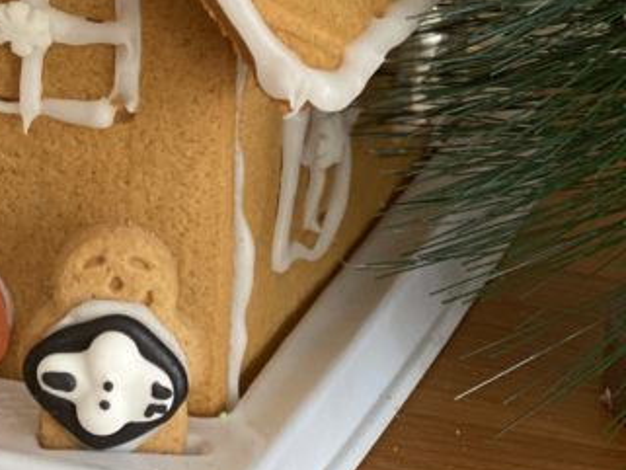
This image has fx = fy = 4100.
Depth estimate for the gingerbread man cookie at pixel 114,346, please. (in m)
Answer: 0.710 m
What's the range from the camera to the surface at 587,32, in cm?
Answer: 73.3 cm
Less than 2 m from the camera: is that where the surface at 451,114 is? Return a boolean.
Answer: true
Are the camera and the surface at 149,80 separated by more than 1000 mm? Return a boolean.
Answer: false
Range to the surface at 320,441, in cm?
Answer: 74.2 cm
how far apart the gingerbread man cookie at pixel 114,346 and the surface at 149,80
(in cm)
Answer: 4.7 cm
